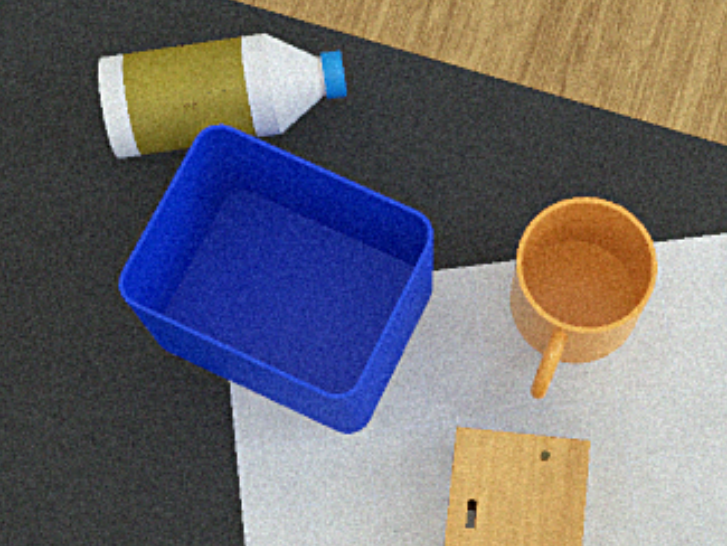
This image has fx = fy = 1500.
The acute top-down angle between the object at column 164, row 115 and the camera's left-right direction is 8°.
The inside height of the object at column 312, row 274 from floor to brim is 0.11 m.
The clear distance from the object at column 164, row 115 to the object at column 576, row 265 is 0.15 m.
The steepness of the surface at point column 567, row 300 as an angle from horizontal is 0°.
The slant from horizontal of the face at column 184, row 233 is 90°.
